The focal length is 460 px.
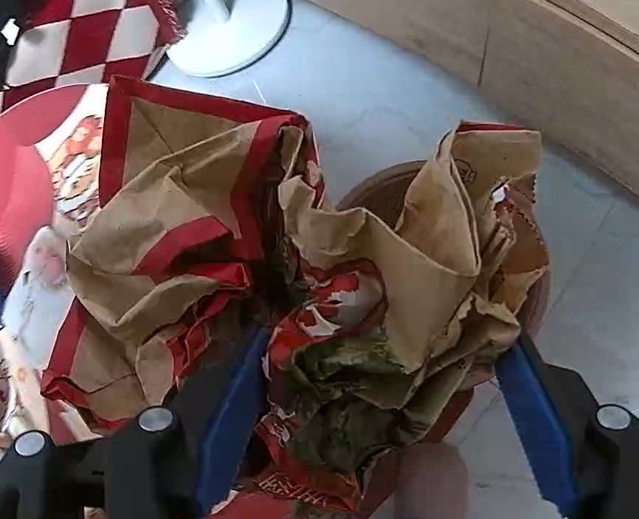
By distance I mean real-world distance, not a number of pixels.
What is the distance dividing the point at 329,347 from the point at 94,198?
1.091 feet

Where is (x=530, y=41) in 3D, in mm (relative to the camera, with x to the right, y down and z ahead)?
(219, -229, 401)

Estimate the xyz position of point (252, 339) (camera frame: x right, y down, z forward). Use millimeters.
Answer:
(-16, 20, 109)

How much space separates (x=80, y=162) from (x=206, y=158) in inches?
12.82

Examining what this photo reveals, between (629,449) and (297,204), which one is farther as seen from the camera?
(297,204)

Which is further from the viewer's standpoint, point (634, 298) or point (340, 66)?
point (340, 66)

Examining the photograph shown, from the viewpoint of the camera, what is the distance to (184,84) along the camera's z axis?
0.914 metres

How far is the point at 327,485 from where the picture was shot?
12.0 centimetres

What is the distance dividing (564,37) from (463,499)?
664 mm

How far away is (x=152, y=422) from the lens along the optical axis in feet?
0.253

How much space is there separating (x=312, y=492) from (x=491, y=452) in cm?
65.3

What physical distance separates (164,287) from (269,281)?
0.030 metres

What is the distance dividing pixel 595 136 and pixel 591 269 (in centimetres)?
30.3

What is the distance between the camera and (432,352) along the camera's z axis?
103 mm

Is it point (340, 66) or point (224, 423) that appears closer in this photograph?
point (224, 423)

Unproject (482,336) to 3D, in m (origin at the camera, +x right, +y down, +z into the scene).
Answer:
(0.037, 0.018, 0.099)

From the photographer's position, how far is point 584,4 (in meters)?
0.310

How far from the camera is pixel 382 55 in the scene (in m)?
0.837

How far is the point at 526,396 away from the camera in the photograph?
0.286ft

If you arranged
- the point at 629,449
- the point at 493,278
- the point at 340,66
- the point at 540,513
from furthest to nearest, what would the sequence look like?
the point at 340,66, the point at 540,513, the point at 493,278, the point at 629,449

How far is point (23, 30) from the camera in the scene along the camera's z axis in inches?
23.97

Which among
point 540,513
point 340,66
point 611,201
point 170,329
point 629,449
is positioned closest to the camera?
point 629,449

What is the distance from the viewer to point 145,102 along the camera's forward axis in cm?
12.6
